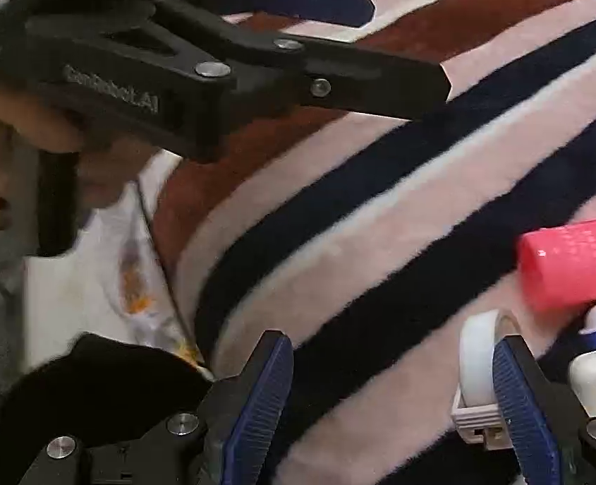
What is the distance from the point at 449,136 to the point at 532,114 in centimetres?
5.0

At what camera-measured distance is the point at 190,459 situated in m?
0.074

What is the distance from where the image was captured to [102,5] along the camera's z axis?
109mm

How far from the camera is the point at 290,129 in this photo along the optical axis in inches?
10.40

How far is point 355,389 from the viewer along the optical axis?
0.542 ft

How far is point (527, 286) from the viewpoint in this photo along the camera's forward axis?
151 millimetres

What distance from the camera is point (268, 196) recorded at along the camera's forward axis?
0.788 ft

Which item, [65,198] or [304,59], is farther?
[65,198]

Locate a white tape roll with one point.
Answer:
(479, 365)

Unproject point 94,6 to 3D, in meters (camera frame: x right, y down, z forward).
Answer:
(-0.065, -0.068, 0.107)

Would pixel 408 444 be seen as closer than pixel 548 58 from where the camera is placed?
Yes

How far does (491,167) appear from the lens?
0.648ft

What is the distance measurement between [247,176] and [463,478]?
0.195 m

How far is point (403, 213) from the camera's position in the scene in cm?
20.1

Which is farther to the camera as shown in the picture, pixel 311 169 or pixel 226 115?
pixel 311 169

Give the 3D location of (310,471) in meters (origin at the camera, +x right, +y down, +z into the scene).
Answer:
(0.001, 0.090, 0.154)

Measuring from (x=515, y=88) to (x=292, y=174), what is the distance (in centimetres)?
14.1

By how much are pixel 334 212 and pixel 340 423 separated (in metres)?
0.103
